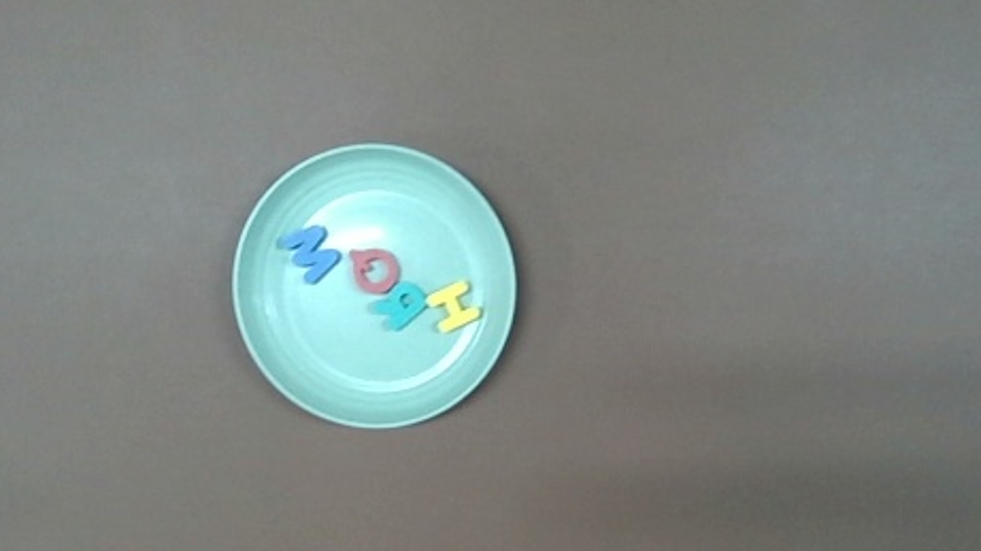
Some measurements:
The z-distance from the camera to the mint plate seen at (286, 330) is 60.3 centimetres.
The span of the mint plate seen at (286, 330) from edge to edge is 20.2 centimetres.
